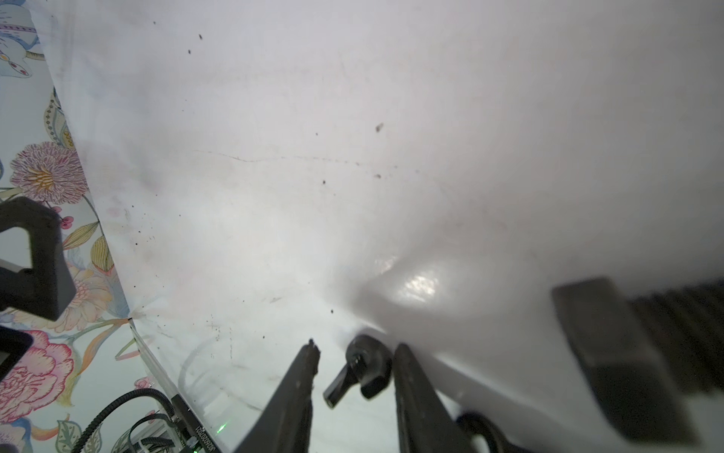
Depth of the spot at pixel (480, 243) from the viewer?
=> 68 mm.
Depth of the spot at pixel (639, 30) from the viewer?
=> 43 mm.
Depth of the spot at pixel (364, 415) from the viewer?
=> 121 mm.
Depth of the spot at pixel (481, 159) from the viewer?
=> 62 mm.
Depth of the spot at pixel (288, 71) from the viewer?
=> 90 mm.
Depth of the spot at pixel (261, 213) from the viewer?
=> 124 mm.
